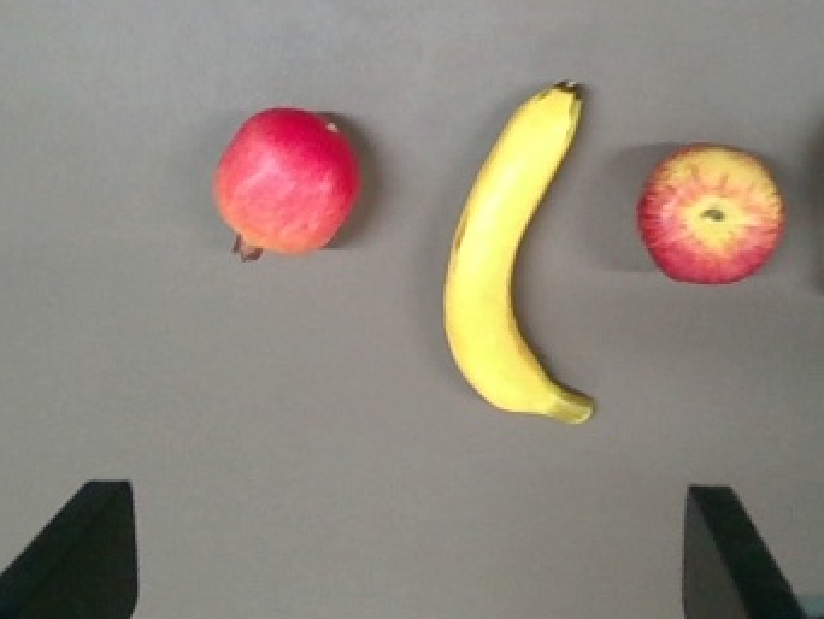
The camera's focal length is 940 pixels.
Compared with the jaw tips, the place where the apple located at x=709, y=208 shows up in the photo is higher.
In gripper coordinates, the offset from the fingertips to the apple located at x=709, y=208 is 12.9 cm to the right, 2.3 cm up and 30.1 cm forward.
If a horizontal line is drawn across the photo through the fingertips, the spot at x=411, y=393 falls above it.
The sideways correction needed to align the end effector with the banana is 2.5 cm to the right.
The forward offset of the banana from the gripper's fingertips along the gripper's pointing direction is 34.5 cm.
